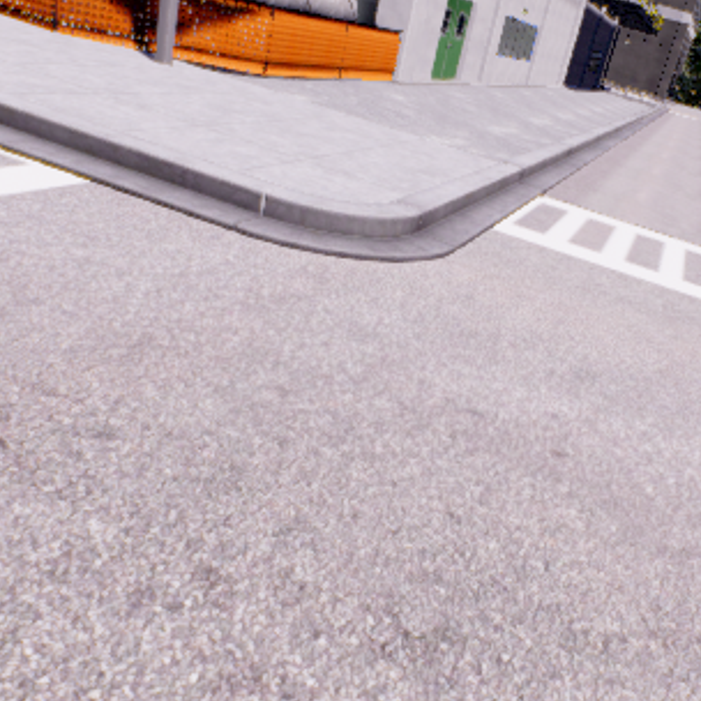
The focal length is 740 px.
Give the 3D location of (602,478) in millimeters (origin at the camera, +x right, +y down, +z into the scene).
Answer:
(1369, 688, 3803)

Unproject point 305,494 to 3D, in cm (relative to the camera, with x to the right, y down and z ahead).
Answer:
(-16, 62, 331)

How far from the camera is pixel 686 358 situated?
566cm

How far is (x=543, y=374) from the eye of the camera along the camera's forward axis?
486 cm

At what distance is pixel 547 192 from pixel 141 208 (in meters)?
6.66

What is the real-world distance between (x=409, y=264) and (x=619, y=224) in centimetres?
491

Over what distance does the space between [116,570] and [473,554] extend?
1.36 meters

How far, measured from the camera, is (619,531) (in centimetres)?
340

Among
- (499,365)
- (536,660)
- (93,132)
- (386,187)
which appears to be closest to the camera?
(536,660)

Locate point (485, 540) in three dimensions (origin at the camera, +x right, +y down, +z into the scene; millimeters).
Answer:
(607, 830, 3195)

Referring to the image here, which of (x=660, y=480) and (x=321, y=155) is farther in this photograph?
(x=321, y=155)

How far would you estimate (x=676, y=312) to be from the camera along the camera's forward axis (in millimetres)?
6749

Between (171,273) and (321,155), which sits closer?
(171,273)

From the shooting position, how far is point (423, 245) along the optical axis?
677 cm

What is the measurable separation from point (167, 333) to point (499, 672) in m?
2.72

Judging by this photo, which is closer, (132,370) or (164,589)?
(164,589)

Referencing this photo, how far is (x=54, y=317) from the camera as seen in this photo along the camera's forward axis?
4386 millimetres

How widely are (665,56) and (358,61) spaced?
67.1 metres

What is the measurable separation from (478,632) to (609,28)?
56.8m

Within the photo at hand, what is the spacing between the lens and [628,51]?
237 feet

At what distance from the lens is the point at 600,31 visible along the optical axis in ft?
155

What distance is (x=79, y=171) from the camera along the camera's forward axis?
6.73 metres

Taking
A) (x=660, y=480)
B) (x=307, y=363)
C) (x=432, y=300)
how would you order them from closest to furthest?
1. (x=660, y=480)
2. (x=307, y=363)
3. (x=432, y=300)
